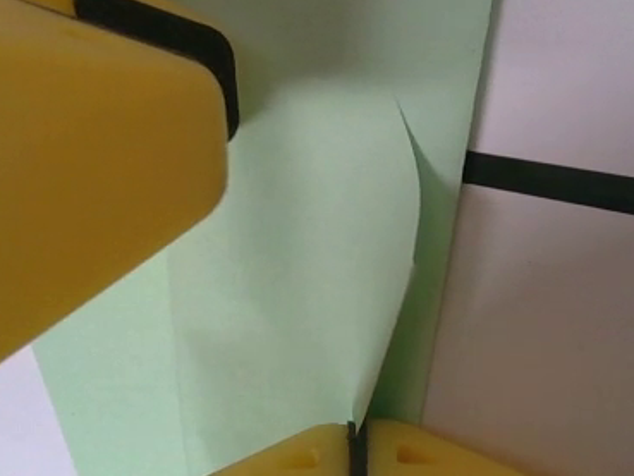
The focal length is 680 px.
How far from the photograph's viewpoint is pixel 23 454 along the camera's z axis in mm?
156

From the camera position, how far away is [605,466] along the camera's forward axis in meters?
0.077

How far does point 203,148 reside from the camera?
0.069 metres

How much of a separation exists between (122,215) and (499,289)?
0.045 metres

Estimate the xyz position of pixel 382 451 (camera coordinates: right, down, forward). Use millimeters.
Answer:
(8, 25, 82)

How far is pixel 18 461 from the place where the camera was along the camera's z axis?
6.20 inches

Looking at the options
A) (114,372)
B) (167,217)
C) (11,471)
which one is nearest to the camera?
(167,217)

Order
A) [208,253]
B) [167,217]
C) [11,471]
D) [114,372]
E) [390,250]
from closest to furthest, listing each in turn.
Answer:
[167,217] → [390,250] → [208,253] → [114,372] → [11,471]

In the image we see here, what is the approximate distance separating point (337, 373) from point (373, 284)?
0.015 metres

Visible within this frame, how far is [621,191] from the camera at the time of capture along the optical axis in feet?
0.237

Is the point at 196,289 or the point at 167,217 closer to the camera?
the point at 167,217

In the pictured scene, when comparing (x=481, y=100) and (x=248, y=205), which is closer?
(x=481, y=100)

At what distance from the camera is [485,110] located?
0.081 meters

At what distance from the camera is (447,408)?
89mm

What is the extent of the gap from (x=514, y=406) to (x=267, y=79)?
5.7 cm

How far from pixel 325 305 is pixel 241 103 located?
1.31 inches

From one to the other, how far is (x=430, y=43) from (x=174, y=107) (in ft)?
0.117

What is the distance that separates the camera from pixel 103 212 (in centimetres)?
6.2

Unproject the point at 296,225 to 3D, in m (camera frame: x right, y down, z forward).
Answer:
(-0.003, -0.002, 0.100)

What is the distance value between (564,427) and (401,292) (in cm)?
2.6

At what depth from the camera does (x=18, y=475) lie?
15.8 centimetres

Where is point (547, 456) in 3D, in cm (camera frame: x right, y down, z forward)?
(2.8, 2.6, 8.1)
